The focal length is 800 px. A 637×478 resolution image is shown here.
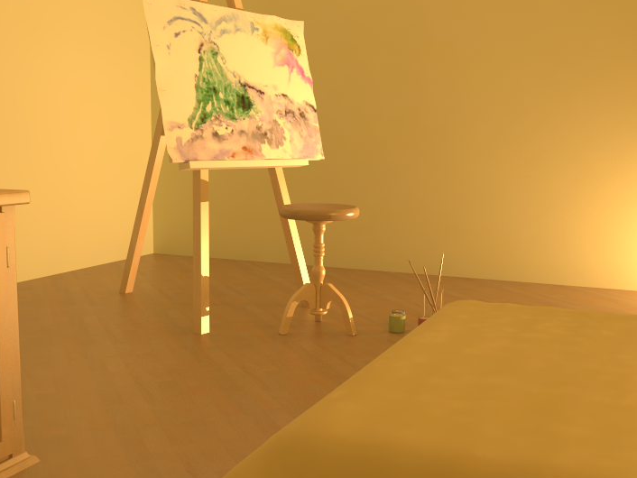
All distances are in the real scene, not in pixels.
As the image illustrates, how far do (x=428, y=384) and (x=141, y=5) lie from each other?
480cm

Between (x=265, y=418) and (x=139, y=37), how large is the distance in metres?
3.84

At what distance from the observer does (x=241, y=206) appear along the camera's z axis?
18.1 feet

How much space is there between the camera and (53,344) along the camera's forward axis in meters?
3.24

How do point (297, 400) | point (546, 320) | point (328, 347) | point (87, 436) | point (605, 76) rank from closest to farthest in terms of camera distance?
1. point (546, 320)
2. point (87, 436)
3. point (297, 400)
4. point (328, 347)
5. point (605, 76)

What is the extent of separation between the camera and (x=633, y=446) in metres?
1.08

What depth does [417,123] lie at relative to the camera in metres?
4.97

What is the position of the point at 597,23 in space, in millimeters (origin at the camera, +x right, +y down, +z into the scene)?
(1570, -1210, 4510)

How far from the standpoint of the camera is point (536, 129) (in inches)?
185

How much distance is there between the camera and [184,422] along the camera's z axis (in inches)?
93.3

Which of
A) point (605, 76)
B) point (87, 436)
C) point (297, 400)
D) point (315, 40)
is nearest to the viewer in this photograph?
point (87, 436)

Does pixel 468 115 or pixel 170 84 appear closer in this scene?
pixel 170 84

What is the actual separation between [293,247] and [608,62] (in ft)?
6.90

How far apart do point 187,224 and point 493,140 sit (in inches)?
88.2

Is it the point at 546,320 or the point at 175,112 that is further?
the point at 175,112

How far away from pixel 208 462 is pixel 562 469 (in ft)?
4.11

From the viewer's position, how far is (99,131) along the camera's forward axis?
5.22 metres

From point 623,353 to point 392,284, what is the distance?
3.12 metres

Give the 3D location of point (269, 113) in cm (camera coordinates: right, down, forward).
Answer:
(-24, -60, 385)

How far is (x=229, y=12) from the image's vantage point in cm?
373

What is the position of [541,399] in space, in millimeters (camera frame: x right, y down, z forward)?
(362, 260, 1291)

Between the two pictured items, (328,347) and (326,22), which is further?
(326,22)

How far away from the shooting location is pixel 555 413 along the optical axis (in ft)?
4.00
